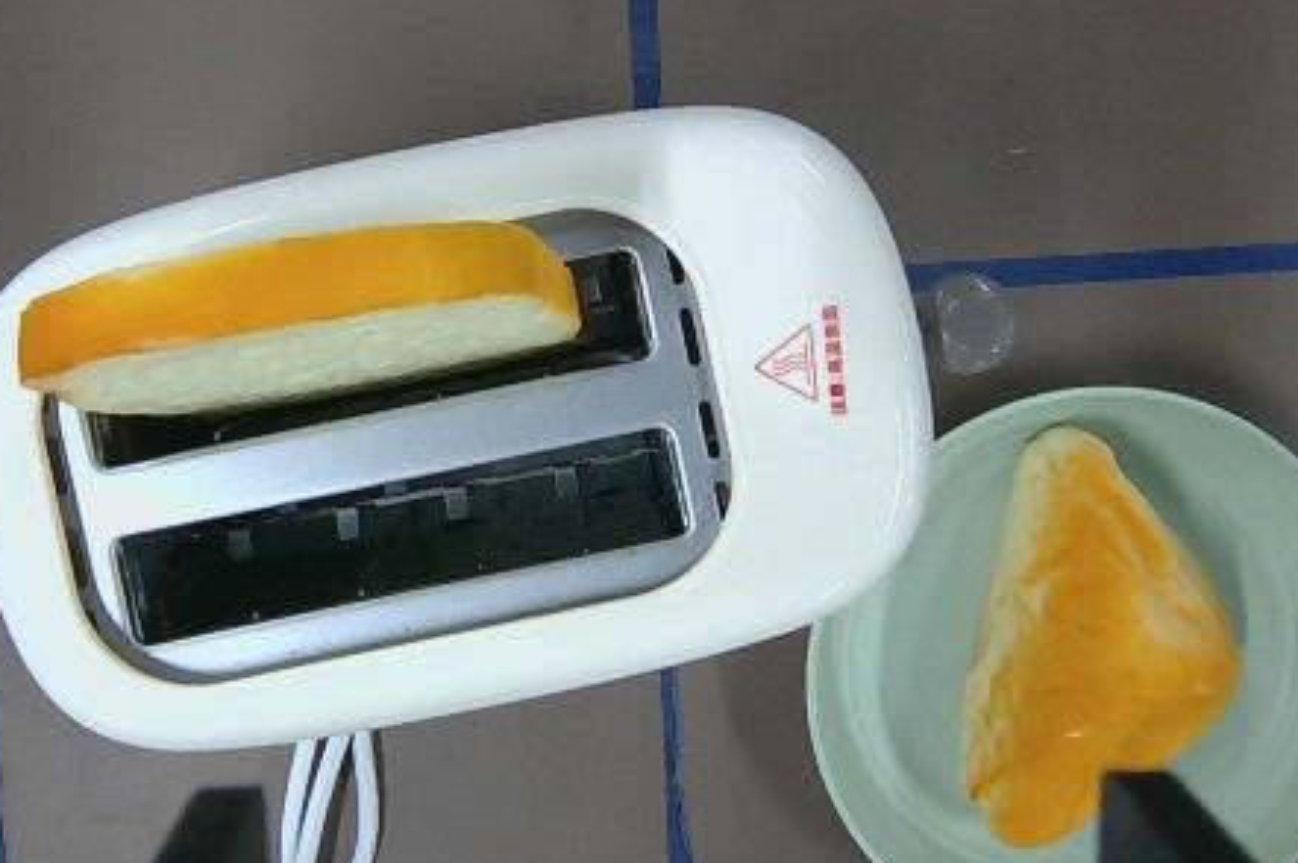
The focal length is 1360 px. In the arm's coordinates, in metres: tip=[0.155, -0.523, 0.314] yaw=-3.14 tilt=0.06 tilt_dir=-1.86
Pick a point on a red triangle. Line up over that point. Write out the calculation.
Red triangle: at (800, 359)
Spot straight below the gripper: (616, 542)
Offset right in the picture ≈ 0.042 m
Offset up in the picture ≈ 0.042 m
Picture right, in the arm's axes = (cos(yaw), sin(yaw)) = (cos(-3.14), sin(-3.14)) = (-1.000, -0.002)
Picture up, in the arm's axes = (-sin(yaw), cos(yaw)) = (0.002, -1.000)
Move = offset right × picture right + offset up × picture up = 0.042 × (-1.000, -0.002) + 0.042 × (0.002, -1.000) = (-0.042, -0.042) m
Target = tip + move = (0.155, -0.523) + (-0.042, -0.042) = (0.113, -0.565) m
Distance to move = √((-0.042)² + (-0.042)²) = 0.059 m
Lined up already (within 0.02 m)? 0.059 ≥ 0.02, so no
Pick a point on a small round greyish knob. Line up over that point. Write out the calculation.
Small round greyish knob: at (970, 318)
Spot straight below the gripper: (616, 542)
Offset right in the picture ≈ 0.131 m
Offset up in the picture ≈ 0.044 m
Picture right, in the arm's axes = (cos(yaw), sin(yaw)) = (cos(-3.14), sin(-3.14)) = (-1.000, -0.002)
Picture up, in the arm's axes = (-sin(yaw), cos(yaw)) = (0.002, -1.000)
Move = offset right × picture right + offset up × picture up = 0.131 × (-1.000, -0.002) + 0.044 × (0.002, -1.000) = (-0.131, -0.044) m
Target = tip + move = (0.155, -0.523) + (-0.131, -0.044) = (0.024, -0.567) m
Distance to move = √((-0.131)² + (-0.044)²) = 0.138 m
Lined up already (within 0.02 m)? 0.138 ≥ 0.02, so no
